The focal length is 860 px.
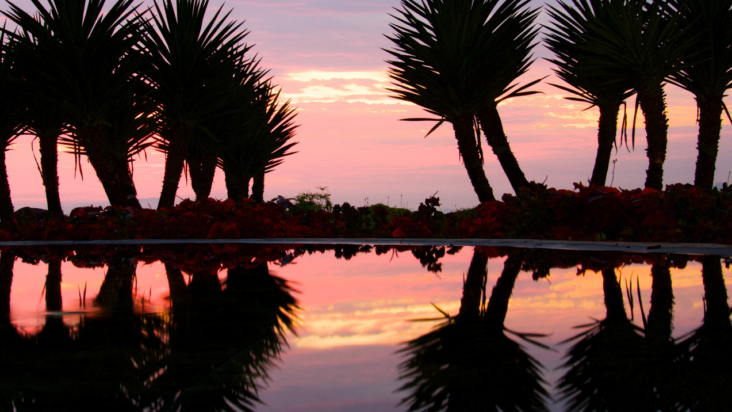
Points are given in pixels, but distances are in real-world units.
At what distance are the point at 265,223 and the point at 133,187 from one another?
5.28 metres

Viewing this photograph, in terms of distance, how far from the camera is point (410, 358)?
457cm

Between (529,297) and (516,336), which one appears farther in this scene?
(529,297)

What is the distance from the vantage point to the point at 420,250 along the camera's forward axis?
13343 millimetres

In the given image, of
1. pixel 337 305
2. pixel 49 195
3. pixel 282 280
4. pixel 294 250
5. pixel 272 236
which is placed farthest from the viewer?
pixel 49 195

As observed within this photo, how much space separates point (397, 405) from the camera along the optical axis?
11.7 feet

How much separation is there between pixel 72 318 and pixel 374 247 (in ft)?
28.0

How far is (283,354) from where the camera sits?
15.4 ft

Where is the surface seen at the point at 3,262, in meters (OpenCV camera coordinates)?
(-5.11, 0.79, 11.76)

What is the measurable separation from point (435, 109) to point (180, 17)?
6116 mm

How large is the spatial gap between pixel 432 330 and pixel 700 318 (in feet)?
5.79

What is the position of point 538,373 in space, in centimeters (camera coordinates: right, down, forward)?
(83, 81, 419)

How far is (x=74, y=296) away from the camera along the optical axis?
7385 millimetres

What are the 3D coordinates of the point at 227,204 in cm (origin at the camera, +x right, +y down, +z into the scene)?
(-274, -3, 1692)

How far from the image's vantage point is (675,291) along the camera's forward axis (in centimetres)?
714

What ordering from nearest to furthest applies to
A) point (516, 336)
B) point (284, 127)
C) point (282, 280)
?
point (516, 336) < point (282, 280) < point (284, 127)

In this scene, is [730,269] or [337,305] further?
[730,269]

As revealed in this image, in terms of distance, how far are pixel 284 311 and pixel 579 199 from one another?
26.8 ft

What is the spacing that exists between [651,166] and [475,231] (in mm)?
5443

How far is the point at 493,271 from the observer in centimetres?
924

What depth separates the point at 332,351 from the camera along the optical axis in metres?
4.76

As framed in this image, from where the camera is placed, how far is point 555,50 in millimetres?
21354

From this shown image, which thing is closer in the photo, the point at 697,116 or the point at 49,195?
the point at 697,116
